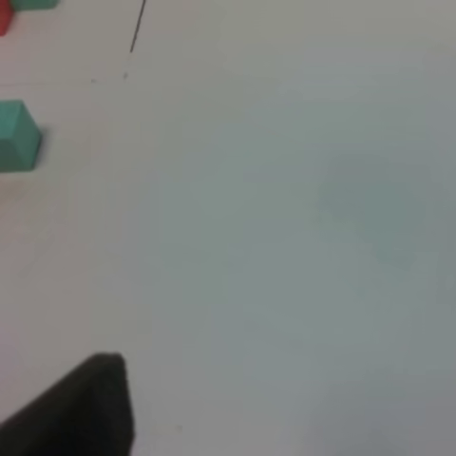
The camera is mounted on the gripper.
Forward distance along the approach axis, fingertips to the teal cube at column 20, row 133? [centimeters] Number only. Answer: 34.2
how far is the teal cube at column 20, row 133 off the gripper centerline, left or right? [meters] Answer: left 0.208
